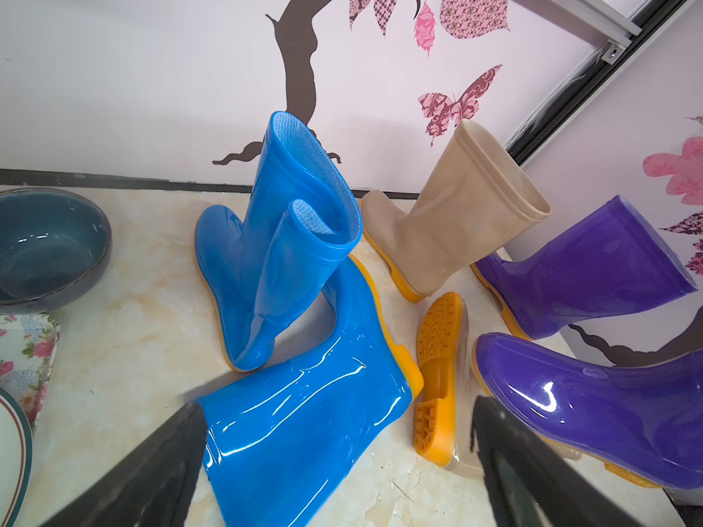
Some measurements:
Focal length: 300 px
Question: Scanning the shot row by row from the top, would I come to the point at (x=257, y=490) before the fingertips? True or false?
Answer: False.

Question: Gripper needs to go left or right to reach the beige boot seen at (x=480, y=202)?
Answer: Right, I think.

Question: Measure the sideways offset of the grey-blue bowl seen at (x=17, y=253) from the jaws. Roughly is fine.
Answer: That's 0.36 m left.

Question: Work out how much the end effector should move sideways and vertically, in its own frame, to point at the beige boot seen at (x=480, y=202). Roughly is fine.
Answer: The sideways and vertical offset from the gripper's axis to the beige boot seen at (x=480, y=202) is 0.19 m right and 0.03 m down.

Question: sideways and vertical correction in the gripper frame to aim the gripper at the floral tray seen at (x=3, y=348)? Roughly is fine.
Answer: Move the gripper 0.34 m left and 0.13 m down.

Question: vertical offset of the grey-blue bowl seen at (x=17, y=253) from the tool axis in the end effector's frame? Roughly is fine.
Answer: You'd move 0.07 m down.

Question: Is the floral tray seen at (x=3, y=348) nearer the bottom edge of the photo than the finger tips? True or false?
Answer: False.

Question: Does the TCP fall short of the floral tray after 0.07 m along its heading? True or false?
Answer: True.

